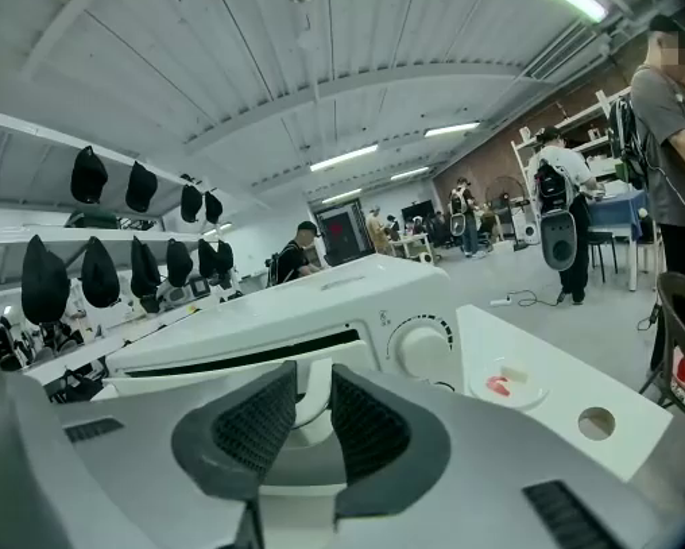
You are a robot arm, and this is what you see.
Okay, the spot at x=177, y=136 versus the spot at x=229, y=193: which one's closer to the camera? Answer in a sentence. For the spot at x=177, y=136 versus the spot at x=229, y=193, closer to the camera is the spot at x=177, y=136.
Okay, the spot at x=219, y=115 versus the spot at x=403, y=87: which one's closer to the camera? Answer in a sentence. For the spot at x=219, y=115 versus the spot at x=403, y=87, closer to the camera is the spot at x=219, y=115.
Okay, the spot at x=383, y=96 versus the spot at x=314, y=128: which one's closer to the camera? Answer in a sentence. For the spot at x=383, y=96 versus the spot at x=314, y=128, closer to the camera is the spot at x=383, y=96.
how far is it the spot at x=177, y=136 to the spot at x=420, y=92
No need to be exact. Answer in a sentence. The vector from the spot at x=177, y=136 to the spot at x=420, y=92 has a length of 3.4m.
Distance between the spot at x=314, y=128 and the spot at x=403, y=87 please
No need to be exact. Answer in a sentence. Measured point to point, the spot at x=314, y=128 and the spot at x=403, y=87 are 1.4m apart.
